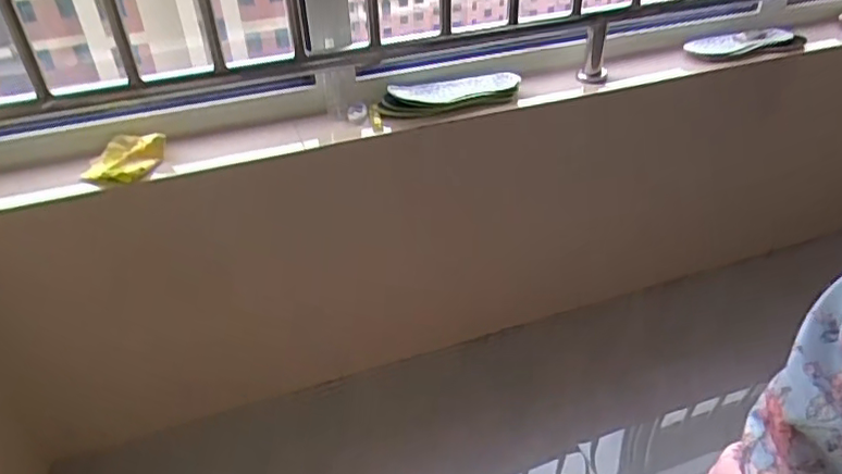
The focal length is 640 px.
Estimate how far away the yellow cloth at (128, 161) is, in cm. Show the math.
Opposite edges: (80, 177), (166, 137)
Actual size ≈ 15.3 cm
Size in the image = √((166 - 80)² + (177 - 137)²) = 95 px
Depth = focal length × actual size / size in the image = 640 × 15.3 / 95 = 103.1 cm
